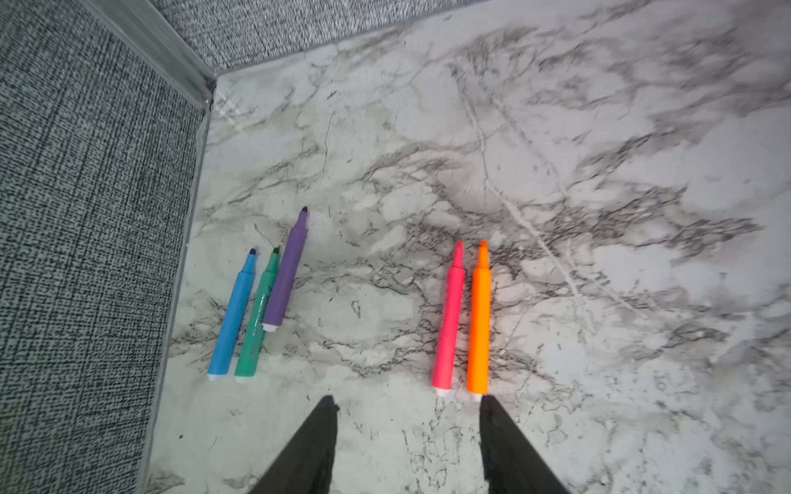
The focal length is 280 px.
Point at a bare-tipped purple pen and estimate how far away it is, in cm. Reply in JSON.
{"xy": [289, 261], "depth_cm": 27.7}
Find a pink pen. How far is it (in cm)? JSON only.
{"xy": [446, 345], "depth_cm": 22.6}
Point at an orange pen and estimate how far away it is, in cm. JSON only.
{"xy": [482, 275], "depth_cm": 23.5}
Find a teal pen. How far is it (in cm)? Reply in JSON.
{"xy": [251, 348], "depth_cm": 26.1}
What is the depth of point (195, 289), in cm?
30.5
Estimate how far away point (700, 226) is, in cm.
22.6
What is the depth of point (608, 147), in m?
0.259
